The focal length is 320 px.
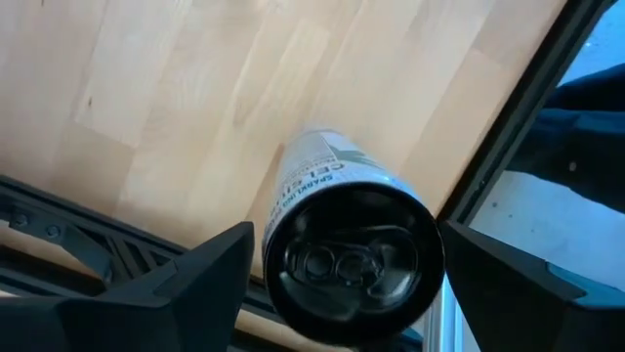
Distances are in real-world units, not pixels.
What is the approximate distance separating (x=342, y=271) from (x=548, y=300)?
0.05 meters

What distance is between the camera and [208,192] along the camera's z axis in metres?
0.25

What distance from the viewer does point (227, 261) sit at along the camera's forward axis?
0.269 ft

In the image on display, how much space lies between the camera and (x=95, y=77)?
21.9 centimetres

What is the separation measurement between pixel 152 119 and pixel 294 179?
0.17 metres

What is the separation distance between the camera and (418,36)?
233 millimetres

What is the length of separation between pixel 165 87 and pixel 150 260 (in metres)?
0.12

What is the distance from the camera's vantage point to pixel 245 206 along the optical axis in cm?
25.5

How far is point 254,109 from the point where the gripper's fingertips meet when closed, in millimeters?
155

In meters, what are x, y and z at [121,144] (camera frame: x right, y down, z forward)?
(-0.144, -0.026, 0.233)

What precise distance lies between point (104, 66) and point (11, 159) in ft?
0.33

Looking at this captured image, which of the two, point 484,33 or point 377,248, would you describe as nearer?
point 377,248

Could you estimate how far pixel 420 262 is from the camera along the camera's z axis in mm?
99

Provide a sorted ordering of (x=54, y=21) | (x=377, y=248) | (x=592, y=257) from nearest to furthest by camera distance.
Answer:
(x=377, y=248) → (x=54, y=21) → (x=592, y=257)

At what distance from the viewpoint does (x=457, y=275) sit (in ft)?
0.31

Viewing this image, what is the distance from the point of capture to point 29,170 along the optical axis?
0.23 metres

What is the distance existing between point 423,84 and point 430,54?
0.073ft

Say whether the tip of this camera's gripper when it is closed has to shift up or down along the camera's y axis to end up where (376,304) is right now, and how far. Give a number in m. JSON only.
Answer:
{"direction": "down", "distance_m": 0.021}

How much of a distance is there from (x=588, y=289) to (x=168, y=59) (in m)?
0.25

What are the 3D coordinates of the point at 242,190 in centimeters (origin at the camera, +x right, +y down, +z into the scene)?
(-5.8, 0.9, 25.1)

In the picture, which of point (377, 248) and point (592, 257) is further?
point (592, 257)

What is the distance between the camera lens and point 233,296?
0.09 metres

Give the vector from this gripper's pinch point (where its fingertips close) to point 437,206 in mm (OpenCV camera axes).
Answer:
(96, 5, 164)

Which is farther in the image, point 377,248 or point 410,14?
point 410,14

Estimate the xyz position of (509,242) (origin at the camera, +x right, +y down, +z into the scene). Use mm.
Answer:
(798, 261, 1290)

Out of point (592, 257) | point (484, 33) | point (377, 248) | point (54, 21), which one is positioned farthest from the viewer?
point (592, 257)

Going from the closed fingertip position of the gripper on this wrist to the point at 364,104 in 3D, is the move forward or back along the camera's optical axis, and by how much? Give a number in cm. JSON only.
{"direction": "forward", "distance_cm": 13.3}
